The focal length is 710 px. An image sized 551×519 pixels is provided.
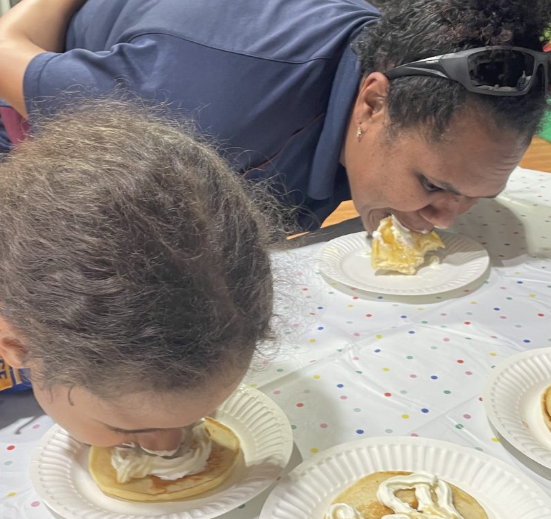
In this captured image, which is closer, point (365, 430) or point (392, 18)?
point (365, 430)

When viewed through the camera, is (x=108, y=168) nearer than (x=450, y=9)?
Yes

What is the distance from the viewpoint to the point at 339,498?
0.83 m

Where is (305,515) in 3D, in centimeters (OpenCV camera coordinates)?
(3, 29, 81)

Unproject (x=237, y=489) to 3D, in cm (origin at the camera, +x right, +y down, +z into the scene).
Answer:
(-5, 27, 83)

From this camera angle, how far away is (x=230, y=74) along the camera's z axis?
4.75 feet

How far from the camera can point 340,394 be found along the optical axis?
3.48 feet

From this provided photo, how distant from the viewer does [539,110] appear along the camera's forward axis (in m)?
1.33

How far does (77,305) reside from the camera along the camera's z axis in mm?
660

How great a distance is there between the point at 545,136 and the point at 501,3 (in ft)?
10.7

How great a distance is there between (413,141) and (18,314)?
892mm

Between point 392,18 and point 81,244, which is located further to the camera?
point 392,18

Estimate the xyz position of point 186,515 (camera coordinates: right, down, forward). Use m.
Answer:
(-0.10, 0.29, 0.79)

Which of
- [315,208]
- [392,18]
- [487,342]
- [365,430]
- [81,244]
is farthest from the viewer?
[315,208]

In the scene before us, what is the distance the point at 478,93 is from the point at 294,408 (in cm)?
65

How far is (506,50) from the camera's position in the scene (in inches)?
49.8

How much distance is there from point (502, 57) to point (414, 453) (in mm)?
740

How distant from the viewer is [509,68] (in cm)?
128

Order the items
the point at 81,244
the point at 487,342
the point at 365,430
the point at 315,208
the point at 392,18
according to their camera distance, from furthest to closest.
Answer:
1. the point at 315,208
2. the point at 392,18
3. the point at 487,342
4. the point at 365,430
5. the point at 81,244

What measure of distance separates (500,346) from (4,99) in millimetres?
1093

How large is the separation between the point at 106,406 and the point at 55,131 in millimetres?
300

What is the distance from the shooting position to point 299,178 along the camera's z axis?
1636mm

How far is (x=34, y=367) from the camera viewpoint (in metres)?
0.74
